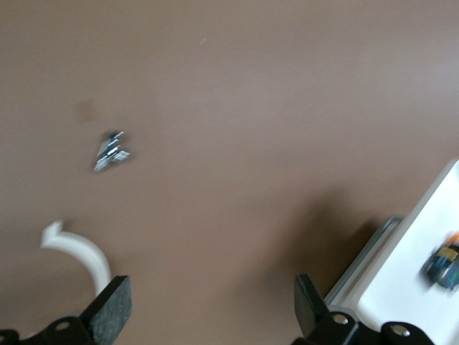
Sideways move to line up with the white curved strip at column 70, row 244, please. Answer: 22.5 cm to the left
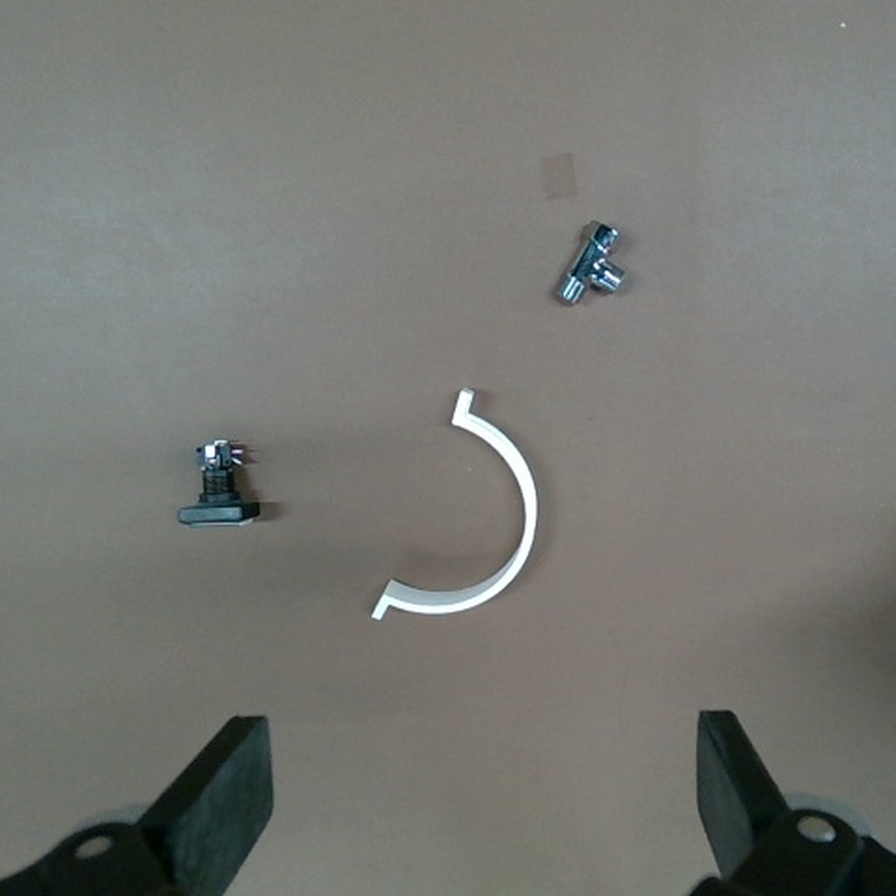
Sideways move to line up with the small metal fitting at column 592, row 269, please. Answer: 5.1 cm to the right
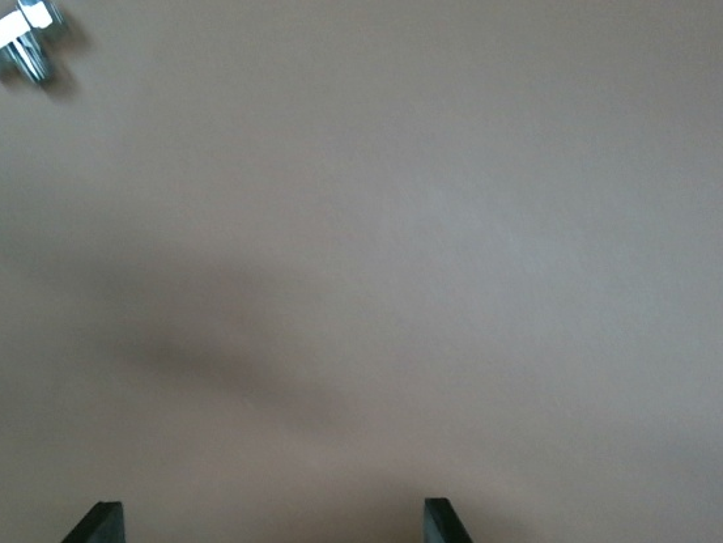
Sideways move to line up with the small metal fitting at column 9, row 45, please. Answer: 16.4 cm to the left
